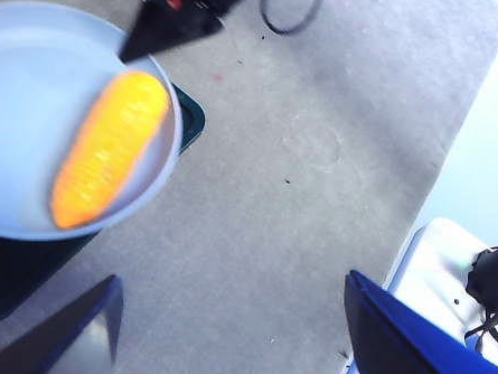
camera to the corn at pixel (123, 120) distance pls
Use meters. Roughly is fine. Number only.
0.41

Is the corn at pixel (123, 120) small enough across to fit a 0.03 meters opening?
no

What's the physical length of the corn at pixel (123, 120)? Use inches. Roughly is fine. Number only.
6

